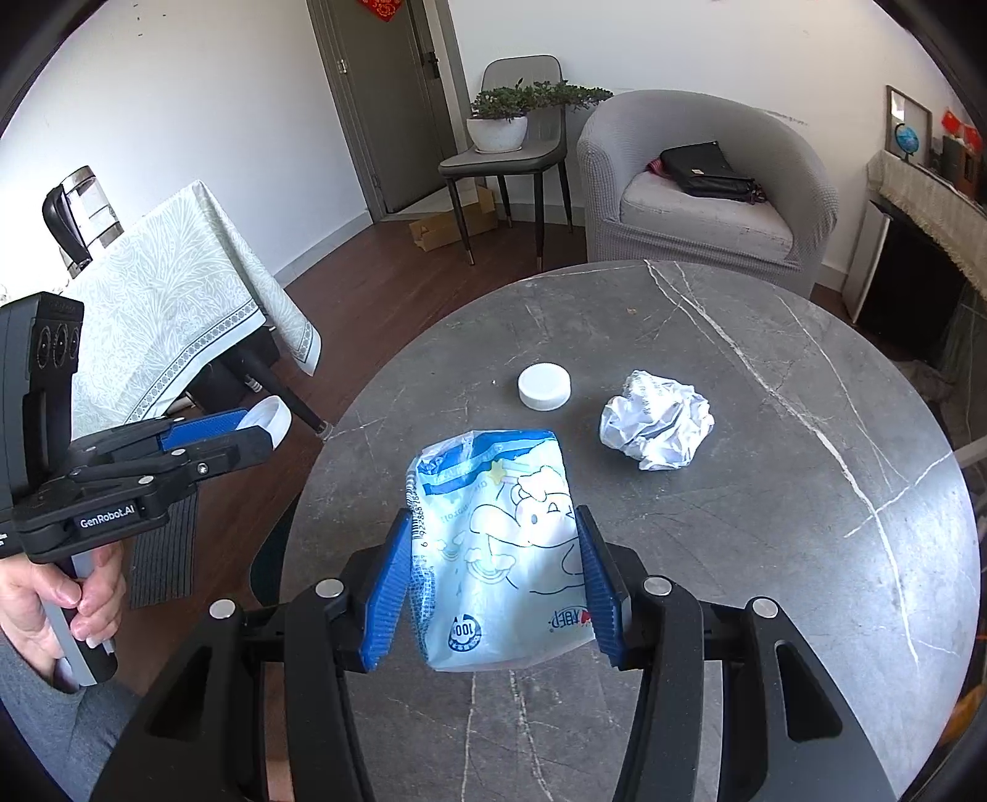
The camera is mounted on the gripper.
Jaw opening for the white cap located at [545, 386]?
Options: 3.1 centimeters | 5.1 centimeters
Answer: 3.1 centimeters
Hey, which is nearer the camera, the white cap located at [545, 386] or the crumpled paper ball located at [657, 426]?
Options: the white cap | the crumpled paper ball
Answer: the crumpled paper ball
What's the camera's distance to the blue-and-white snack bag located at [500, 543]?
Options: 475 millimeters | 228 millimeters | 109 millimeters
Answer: 109 millimeters
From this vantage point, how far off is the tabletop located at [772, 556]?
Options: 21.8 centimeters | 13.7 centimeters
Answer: 13.7 centimeters
